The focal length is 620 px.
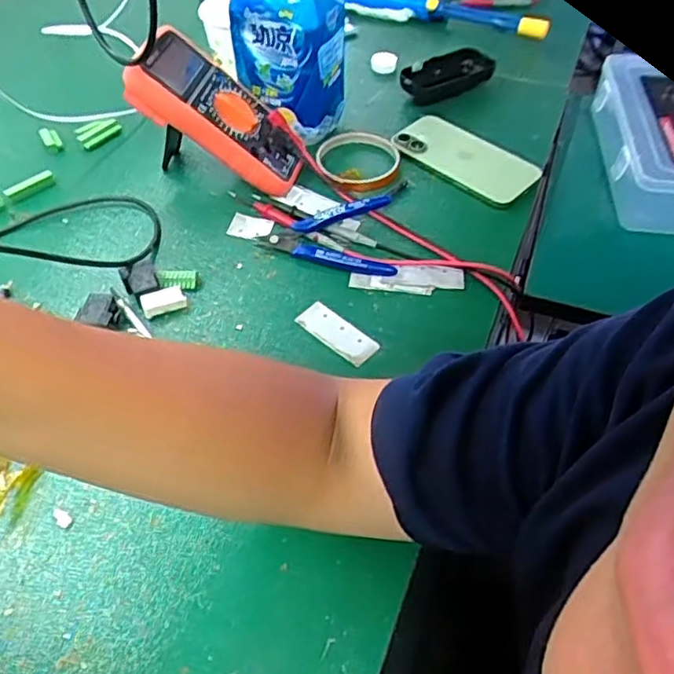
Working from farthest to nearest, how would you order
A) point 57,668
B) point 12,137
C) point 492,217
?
1. point 12,137
2. point 492,217
3. point 57,668

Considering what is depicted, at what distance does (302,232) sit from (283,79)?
0.158 meters

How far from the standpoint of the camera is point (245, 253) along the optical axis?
1.796 ft

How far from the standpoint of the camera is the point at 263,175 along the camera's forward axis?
57.3cm

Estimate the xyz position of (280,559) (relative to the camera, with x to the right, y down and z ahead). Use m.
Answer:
(-0.035, 0.138, 0.382)

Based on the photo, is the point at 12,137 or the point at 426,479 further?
the point at 12,137

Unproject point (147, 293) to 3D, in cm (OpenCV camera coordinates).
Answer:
(-15.5, -3.6, 50.3)

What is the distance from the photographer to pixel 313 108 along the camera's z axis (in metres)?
0.608

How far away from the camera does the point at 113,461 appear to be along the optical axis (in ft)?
0.862

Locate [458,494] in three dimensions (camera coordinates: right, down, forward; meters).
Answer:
(0.058, 0.075, 0.293)

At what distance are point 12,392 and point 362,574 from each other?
242 millimetres

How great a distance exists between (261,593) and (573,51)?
2.533ft

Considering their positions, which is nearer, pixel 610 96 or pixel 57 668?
pixel 57 668

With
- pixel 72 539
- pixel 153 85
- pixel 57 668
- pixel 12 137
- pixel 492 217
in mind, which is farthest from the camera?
pixel 12 137

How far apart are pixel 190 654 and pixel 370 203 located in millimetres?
378

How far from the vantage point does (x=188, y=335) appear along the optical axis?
19.52 inches

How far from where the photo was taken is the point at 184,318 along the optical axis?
0.503 m

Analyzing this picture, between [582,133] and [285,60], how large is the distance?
0.344 m

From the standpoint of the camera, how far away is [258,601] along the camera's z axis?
1.204 ft

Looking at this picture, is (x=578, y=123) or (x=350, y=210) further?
(x=578, y=123)

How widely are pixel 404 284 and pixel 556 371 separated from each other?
253 millimetres

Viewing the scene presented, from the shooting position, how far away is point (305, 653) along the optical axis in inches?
13.82

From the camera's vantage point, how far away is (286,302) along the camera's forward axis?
1.690 feet
